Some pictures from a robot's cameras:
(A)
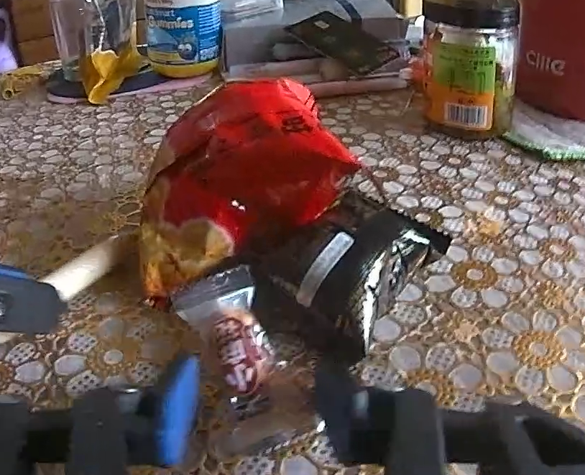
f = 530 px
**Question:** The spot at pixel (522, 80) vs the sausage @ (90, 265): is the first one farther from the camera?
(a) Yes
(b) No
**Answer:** (a)

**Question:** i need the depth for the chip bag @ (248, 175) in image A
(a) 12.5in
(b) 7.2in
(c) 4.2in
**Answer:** (b)

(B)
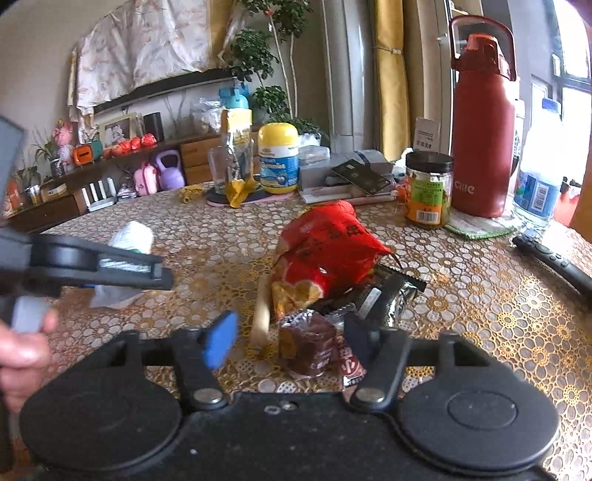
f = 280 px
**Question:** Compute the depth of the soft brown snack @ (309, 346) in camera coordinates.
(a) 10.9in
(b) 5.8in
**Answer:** (b)

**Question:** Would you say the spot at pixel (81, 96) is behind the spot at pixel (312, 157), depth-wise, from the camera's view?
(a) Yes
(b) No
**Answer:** (a)

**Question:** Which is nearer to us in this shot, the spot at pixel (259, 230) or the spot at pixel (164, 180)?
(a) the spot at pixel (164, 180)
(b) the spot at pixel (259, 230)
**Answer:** (b)

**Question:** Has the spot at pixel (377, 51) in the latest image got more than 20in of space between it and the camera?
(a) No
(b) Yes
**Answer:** (b)

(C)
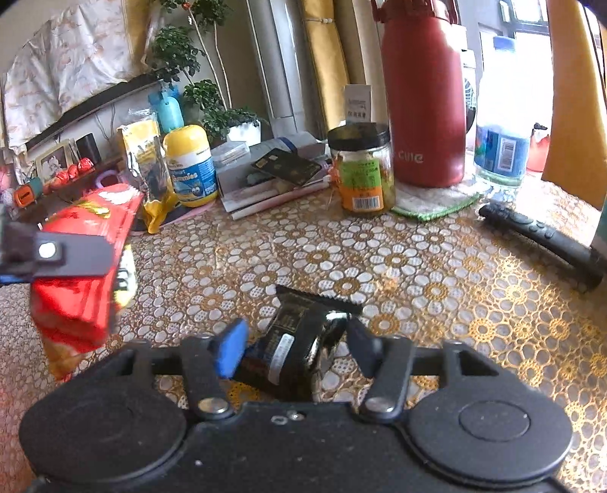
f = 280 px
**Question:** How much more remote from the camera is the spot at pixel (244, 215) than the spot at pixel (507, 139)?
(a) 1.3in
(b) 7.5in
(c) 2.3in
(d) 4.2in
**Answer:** (d)

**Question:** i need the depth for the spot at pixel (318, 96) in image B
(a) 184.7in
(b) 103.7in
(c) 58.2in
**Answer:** (c)

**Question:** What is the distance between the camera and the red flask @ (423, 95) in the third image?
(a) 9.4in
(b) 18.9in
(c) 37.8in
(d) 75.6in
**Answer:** (a)

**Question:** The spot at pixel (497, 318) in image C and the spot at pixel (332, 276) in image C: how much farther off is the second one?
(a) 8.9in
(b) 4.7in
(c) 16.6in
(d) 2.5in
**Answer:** (d)

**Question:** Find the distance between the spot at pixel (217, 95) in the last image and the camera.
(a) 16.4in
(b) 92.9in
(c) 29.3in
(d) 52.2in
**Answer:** (d)

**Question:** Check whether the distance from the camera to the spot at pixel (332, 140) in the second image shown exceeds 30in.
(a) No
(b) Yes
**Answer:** (b)

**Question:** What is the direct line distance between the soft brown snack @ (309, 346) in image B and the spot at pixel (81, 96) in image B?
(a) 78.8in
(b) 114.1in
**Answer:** (a)

